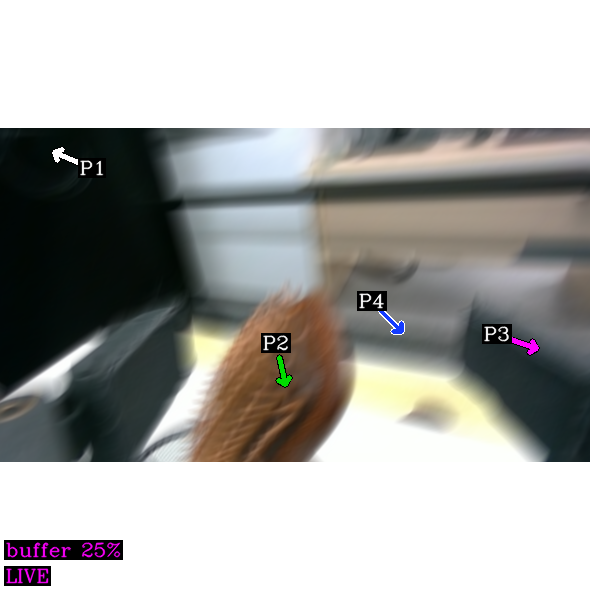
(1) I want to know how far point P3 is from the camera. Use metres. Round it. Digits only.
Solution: 0.07
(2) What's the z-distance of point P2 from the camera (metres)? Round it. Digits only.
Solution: 0.12
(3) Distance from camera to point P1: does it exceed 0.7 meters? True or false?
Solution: True.
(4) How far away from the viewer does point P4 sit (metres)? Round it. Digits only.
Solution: 1.41
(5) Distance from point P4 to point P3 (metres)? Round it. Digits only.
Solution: 1.42
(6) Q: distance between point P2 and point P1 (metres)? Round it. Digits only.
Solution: 1.50
